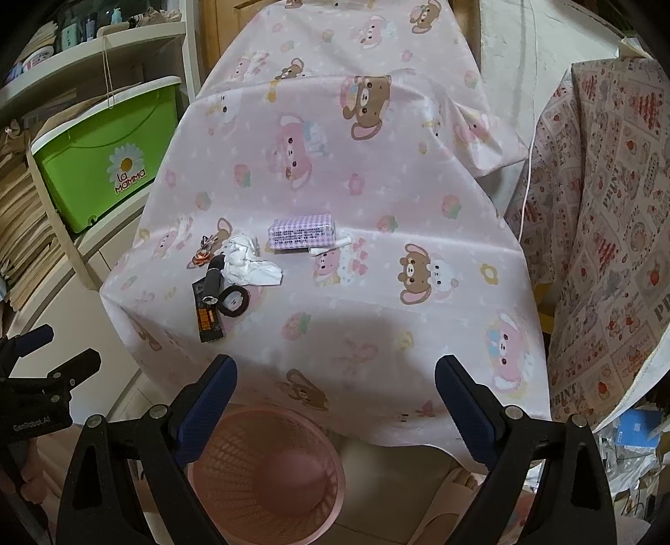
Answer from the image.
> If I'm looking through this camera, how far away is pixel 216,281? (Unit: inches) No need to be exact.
Its depth is about 10 inches.
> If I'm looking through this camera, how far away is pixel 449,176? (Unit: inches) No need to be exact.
Its depth is about 10 inches.
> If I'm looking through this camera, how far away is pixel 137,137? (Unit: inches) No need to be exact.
Its depth is about 18 inches.
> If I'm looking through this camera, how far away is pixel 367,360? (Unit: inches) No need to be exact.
Its depth is about 8 inches.
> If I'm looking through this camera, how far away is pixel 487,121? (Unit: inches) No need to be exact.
Its depth is about 11 inches.
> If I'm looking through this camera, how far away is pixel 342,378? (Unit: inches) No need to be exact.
Its depth is about 7 inches.
